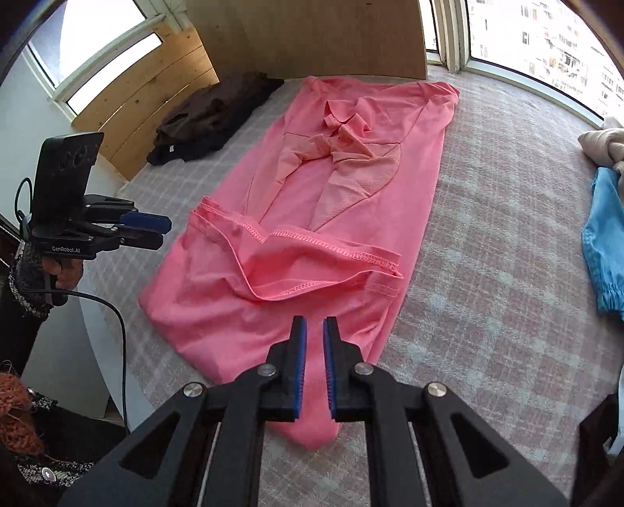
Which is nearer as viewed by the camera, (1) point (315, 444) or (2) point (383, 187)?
(1) point (315, 444)

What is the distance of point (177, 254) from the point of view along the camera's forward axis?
23.6cm

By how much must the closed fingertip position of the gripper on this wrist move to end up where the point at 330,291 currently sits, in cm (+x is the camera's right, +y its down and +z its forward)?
(1.1, -1.6, 2.9)

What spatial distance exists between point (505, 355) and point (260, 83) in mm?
540

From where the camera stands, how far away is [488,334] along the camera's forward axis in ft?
0.43

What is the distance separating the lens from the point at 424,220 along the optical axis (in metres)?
0.18

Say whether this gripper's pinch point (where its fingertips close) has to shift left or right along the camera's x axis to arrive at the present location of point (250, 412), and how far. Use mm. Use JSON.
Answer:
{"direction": "left", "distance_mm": 19}

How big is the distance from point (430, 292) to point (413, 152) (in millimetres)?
139

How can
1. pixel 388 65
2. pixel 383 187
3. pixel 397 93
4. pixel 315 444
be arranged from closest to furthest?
pixel 315 444 < pixel 383 187 < pixel 397 93 < pixel 388 65

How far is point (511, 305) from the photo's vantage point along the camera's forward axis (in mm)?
132

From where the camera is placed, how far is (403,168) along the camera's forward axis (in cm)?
20.1

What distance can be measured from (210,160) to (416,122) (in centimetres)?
30.4

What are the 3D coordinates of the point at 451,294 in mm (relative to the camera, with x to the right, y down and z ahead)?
(101, 25, 154)

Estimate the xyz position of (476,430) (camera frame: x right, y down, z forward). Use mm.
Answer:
(47, 49, 44)

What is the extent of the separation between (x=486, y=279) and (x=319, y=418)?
0.15 m

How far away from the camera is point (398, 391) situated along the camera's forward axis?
0.207 feet

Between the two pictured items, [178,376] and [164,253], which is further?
[164,253]

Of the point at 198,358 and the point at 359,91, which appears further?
the point at 359,91

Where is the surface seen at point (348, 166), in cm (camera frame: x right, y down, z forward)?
(3.4, -9.1, 22.1)

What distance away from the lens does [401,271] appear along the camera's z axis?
0.541ft

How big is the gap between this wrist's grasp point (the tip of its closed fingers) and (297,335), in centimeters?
3.3

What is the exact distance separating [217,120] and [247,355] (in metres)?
0.37

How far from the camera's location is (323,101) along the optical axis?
0.30 meters

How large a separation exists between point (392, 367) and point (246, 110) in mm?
437

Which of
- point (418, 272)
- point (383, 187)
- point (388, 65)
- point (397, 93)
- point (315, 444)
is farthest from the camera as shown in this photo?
point (388, 65)

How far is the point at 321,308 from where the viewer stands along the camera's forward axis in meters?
0.16

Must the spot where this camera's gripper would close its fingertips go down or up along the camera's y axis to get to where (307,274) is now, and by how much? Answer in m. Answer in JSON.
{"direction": "up", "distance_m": 0.026}
